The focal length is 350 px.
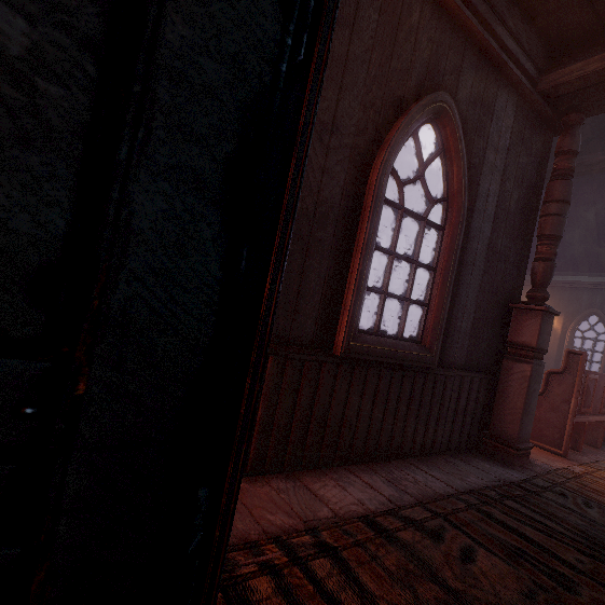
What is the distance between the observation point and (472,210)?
3401 mm

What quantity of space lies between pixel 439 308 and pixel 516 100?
2.37m

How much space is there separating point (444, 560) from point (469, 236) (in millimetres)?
2709

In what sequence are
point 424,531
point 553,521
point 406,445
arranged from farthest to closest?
point 406,445 > point 553,521 > point 424,531

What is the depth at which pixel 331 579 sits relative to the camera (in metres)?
1.46

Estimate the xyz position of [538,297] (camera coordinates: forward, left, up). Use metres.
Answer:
(3.75, -2.50, 0.05)

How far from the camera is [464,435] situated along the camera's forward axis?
144 inches

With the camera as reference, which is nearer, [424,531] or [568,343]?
[424,531]

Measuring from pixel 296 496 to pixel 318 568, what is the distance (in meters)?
0.60

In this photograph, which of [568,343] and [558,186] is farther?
[568,343]

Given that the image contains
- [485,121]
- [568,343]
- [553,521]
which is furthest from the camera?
[568,343]

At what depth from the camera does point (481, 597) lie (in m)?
1.54

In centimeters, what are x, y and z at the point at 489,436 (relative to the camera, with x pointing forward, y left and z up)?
(379, -202, -145)

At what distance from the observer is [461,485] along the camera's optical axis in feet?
9.19

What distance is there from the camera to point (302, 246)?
232 centimetres

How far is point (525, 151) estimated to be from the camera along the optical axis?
385cm

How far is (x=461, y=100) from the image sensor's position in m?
3.13

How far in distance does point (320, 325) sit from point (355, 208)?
890 mm

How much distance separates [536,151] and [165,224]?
15.3ft

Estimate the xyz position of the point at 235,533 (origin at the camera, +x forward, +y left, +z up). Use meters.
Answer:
(1.65, 0.33, -1.12)

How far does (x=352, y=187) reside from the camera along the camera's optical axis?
2514 mm

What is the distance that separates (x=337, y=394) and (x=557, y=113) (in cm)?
399

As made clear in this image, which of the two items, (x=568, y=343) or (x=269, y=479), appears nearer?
(x=269, y=479)
